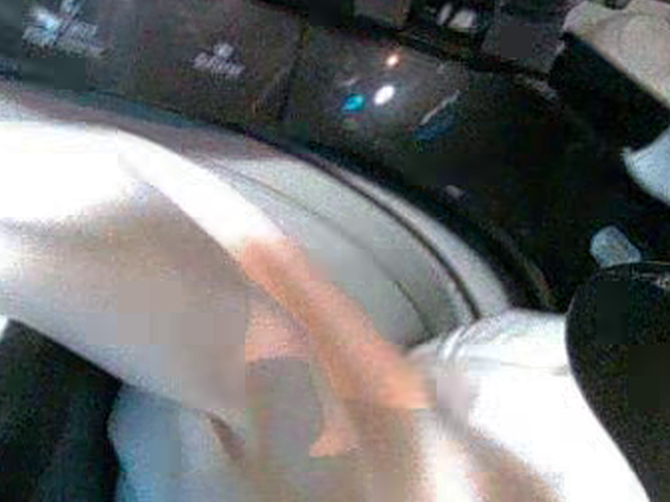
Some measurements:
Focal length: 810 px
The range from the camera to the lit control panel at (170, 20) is 18 in.
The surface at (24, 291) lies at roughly 3 in from the camera.
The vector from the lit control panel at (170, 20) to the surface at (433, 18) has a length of 6 in.
